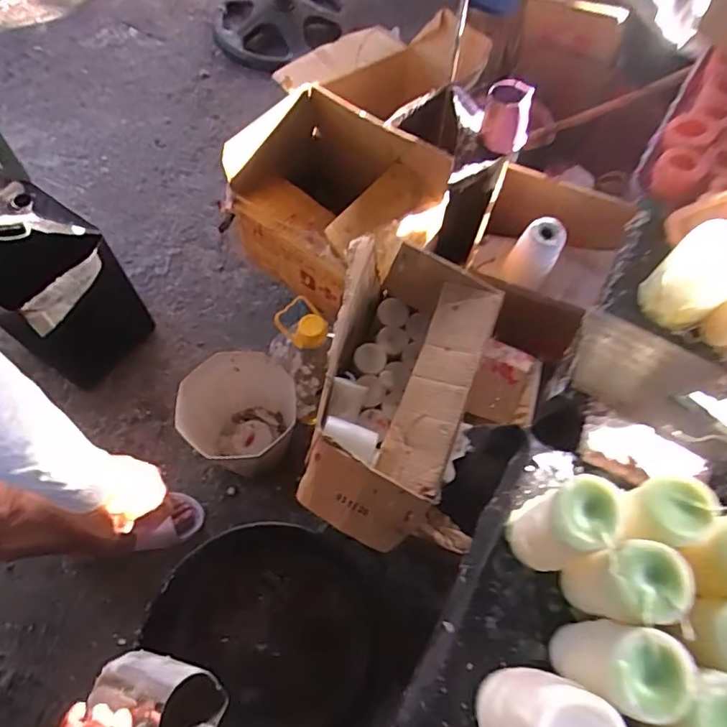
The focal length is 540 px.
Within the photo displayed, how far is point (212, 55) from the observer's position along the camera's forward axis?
1.58 m

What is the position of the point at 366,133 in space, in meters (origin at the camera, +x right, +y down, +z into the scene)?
(0.005, -0.441, 1.043)

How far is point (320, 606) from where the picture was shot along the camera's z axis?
106.5cm

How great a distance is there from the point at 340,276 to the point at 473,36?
78.0 cm

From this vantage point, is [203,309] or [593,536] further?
[203,309]

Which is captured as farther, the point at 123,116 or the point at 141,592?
the point at 123,116

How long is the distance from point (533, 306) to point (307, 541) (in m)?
0.63

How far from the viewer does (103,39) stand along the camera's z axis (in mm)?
1567

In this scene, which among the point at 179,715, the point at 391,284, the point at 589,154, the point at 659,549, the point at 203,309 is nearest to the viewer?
the point at 659,549

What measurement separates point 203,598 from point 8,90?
1.40 metres

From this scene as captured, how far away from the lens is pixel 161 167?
1.43 metres

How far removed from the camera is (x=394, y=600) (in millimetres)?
1028

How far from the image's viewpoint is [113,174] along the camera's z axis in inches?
56.75

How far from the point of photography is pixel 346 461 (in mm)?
729

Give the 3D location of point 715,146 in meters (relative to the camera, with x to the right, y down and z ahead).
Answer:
(0.403, -0.248, 0.620)

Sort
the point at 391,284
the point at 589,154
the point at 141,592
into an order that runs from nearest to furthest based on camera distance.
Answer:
the point at 391,284 < the point at 141,592 < the point at 589,154

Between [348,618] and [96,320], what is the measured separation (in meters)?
0.74

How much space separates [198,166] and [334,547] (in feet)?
3.39

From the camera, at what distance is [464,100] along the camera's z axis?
3.945ft

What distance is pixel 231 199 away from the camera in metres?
1.03

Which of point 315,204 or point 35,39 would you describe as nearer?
point 315,204

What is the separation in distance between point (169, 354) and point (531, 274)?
32.40 inches

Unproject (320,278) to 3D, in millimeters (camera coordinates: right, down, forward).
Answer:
(-82, -163, 1039)
